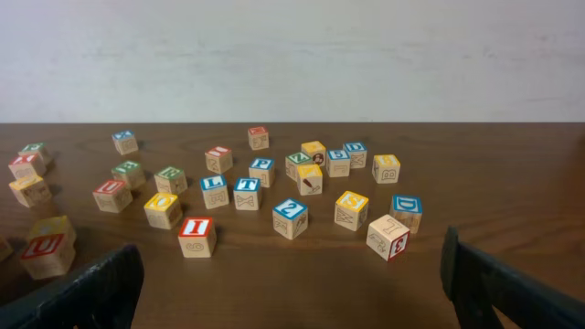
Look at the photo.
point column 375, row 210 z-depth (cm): 38.0
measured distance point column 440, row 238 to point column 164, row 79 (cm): 55.4
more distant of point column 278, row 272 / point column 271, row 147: point column 271, row 147
